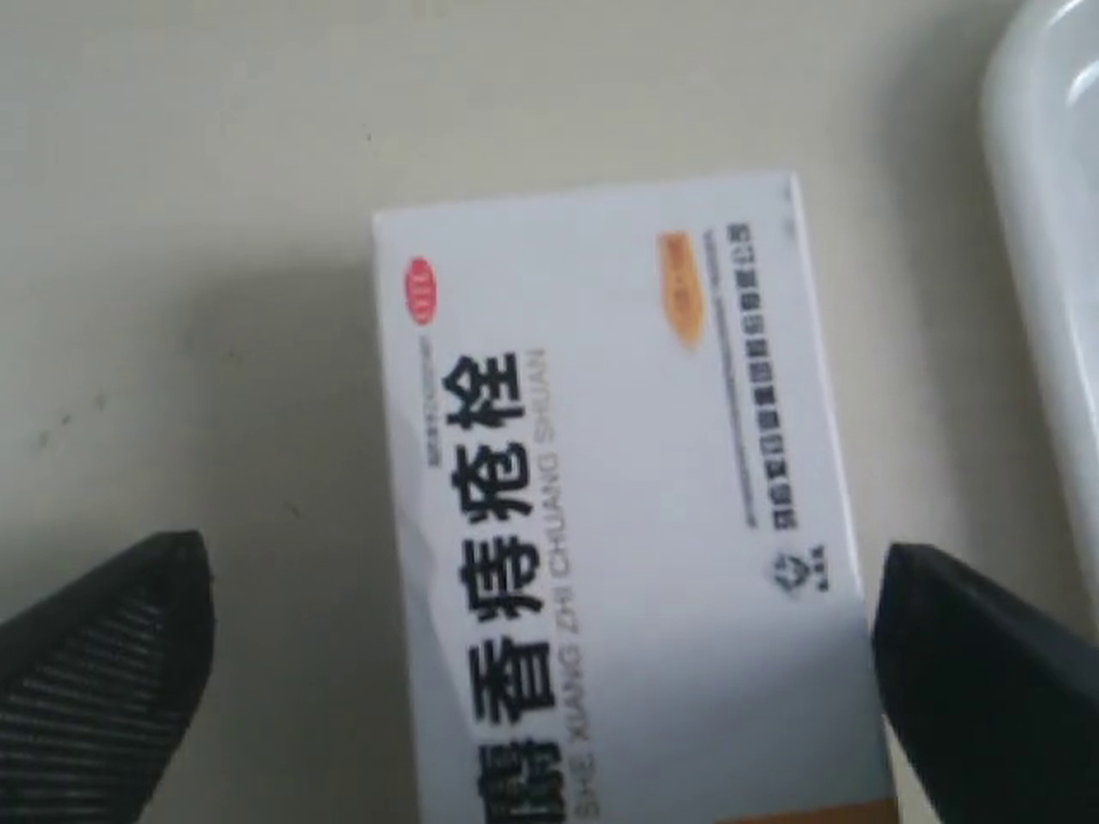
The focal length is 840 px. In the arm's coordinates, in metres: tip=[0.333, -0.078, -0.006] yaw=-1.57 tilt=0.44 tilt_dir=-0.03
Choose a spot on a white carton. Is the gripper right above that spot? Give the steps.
White carton: pixel (620, 515)
Spot straight below the gripper: (558, 599)
Gap right in the image ≈ 0.006 m
Gap up in the image ≈ 0.014 m
Image right, in the arm's axes = (cos(yaw), sin(yaw)) = (cos(-1.57), sin(-1.57)) = (0.001, -1.000)
Image up, in the arm's axes = (-sin(yaw), cos(yaw)) = (1.000, 0.001)
Move = gap right × image right + gap up × image up = 0.006 × (0.001, -1.000) + 0.014 × (1.000, 0.001) = (0.014, -0.006) m
Goal = tip + move = (0.333, -0.078) + (0.014, -0.006) = (0.347, -0.084) m
Length of the move = √(0.014² + (-0.006)²) = 0.015 m
Lined up (within 0.02 m)? 0.015 < 0.02, so yes
